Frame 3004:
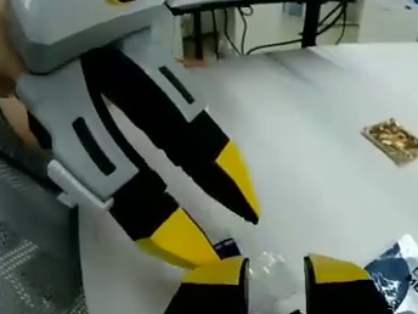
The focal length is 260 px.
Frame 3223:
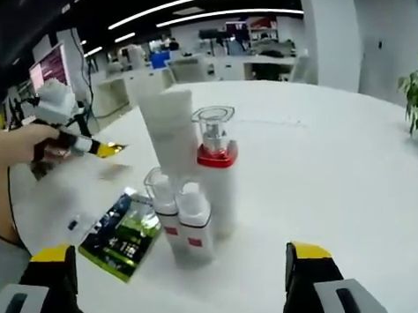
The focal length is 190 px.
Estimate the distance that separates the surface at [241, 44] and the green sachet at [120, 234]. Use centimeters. 362.4
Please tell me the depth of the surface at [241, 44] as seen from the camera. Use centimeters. 301.6
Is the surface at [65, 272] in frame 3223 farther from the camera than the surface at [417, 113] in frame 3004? Nope
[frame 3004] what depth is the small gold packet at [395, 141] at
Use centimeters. 22.9
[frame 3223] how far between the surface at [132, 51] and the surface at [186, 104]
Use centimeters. 480.0
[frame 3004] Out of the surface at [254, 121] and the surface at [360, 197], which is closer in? surface at [360, 197]
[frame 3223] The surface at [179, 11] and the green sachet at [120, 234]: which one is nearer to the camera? green sachet at [120, 234]
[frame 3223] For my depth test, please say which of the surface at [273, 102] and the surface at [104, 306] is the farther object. surface at [273, 102]
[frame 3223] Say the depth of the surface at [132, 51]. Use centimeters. 382.1
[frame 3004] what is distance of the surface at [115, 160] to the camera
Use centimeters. 10.6
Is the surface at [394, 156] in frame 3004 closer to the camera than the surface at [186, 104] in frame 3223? Nope
